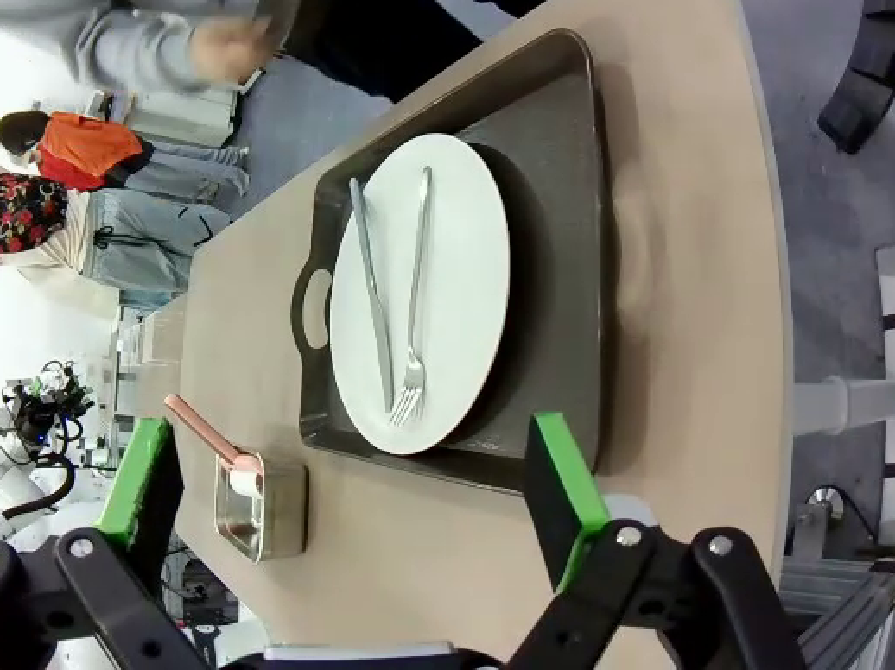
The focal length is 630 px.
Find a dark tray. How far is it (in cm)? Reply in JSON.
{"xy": [538, 135], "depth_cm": 42.6}
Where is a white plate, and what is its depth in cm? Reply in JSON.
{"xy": [463, 280], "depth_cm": 45.1}
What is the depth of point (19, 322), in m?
3.763
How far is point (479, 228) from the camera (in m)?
0.442
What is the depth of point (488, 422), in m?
0.428
